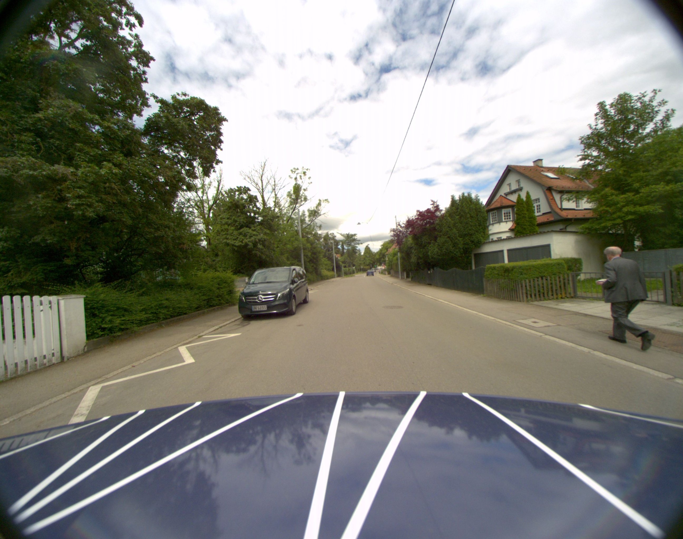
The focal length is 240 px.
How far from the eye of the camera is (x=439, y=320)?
291 inches

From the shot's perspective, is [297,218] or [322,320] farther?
[297,218]

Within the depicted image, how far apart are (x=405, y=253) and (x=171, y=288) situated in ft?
59.5

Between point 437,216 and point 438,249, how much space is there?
2.58 m

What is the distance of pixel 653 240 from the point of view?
10.8 meters

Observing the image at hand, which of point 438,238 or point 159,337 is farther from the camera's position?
point 438,238

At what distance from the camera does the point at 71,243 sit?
5796 millimetres

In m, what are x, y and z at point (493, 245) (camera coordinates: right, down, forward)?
(9.65, -1.72, 15.36)

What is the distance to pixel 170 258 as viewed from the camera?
8933mm

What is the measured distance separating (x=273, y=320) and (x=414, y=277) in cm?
1841

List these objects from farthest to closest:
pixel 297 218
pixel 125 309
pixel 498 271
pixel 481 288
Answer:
pixel 297 218, pixel 481 288, pixel 498 271, pixel 125 309

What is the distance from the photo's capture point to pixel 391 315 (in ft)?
27.1

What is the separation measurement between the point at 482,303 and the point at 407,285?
11.0 m

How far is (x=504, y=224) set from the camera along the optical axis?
23.0 metres

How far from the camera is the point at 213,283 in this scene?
437 inches

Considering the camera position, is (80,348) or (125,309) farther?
(125,309)

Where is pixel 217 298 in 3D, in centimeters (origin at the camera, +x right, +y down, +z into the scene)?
(-580, 123, 1110)

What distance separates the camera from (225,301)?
11.7 meters

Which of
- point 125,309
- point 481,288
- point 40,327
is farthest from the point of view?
point 481,288

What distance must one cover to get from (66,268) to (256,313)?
4610 mm

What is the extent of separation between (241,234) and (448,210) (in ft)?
51.5

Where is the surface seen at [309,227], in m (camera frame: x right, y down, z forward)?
(-4.29, -5.69, 30.52)

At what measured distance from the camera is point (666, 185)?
10.4m
